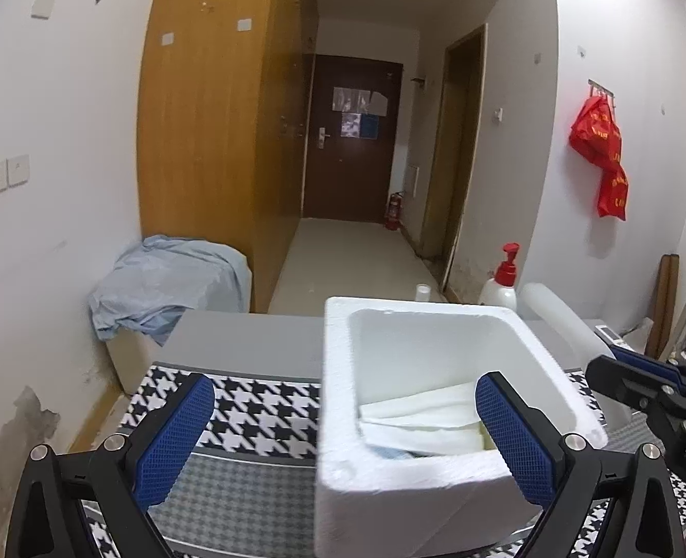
How far is the spot at pixel (243, 164) from me, looking through this camera?
[a] 0.85 m [b] 1.76 m [c] 0.59 m [d] 1.22 m
d
What depth does the camera see the spot at pixel (592, 208) at?
[a] 1.21 m [b] 7.61 m [c] 4.12 m [d] 2.23 m
a
So is the spot at pixel (571, 278) further from the camera than 2.9 m, would you say?
[a] No [b] Yes
a
The spot at pixel (168, 216) and the spot at pixel (340, 16): which is further from the camera?
[a] the spot at pixel (168, 216) [b] the spot at pixel (340, 16)
b
